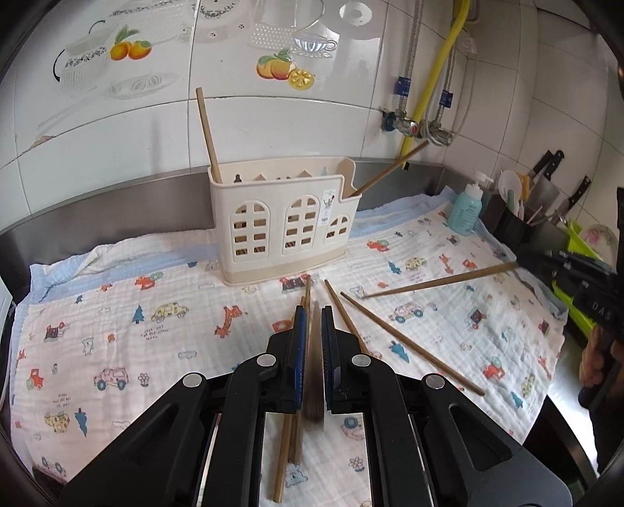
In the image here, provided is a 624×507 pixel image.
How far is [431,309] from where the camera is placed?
0.309 meters

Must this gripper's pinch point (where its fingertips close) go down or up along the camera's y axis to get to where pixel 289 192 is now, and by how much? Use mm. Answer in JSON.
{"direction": "up", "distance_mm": 98}

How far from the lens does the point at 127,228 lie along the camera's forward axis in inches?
11.33

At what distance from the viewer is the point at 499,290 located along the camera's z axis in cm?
35.7

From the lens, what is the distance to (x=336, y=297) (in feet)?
0.991

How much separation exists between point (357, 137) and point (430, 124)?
208 millimetres

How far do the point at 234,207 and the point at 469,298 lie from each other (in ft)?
1.229

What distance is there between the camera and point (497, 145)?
1.444 feet

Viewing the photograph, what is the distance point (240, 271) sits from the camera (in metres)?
0.292

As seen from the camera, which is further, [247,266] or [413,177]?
[413,177]

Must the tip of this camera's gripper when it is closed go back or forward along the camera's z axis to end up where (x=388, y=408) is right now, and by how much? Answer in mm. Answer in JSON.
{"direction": "back", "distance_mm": 77}

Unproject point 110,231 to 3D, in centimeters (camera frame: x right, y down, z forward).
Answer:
(-31.9, -3.2, 27.3)

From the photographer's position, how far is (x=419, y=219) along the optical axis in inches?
20.77

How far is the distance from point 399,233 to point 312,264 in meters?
0.216

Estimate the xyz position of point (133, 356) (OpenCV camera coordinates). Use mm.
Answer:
(-197, 114, 188)

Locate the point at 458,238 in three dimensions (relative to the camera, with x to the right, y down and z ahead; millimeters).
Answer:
(332, -32, 487)

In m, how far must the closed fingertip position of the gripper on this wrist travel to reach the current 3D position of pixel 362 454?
0.155

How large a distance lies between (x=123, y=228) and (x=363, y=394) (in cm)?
38.9

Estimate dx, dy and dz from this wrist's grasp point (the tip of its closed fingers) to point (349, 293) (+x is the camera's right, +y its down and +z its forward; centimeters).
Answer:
(4.6, 2.1, 18.6)

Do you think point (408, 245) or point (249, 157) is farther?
point (408, 245)

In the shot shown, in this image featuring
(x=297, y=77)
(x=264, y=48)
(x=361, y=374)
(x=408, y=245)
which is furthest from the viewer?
(x=408, y=245)

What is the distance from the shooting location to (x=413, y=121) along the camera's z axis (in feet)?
1.262

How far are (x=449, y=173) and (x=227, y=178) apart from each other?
0.596 meters

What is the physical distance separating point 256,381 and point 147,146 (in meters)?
0.356

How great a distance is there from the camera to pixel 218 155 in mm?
332

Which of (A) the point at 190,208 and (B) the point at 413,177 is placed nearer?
(A) the point at 190,208

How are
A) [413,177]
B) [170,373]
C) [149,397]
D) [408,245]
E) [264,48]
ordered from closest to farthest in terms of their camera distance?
[149,397], [170,373], [264,48], [408,245], [413,177]
